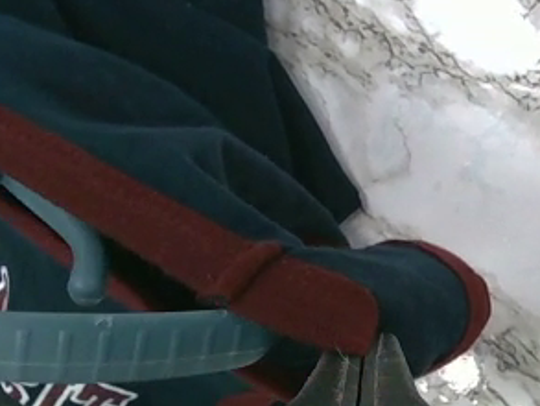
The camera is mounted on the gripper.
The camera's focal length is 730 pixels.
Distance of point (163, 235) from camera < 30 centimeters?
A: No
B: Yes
B
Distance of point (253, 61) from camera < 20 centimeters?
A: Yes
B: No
B
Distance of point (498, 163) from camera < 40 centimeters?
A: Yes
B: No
A
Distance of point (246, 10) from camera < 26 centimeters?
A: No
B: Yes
A
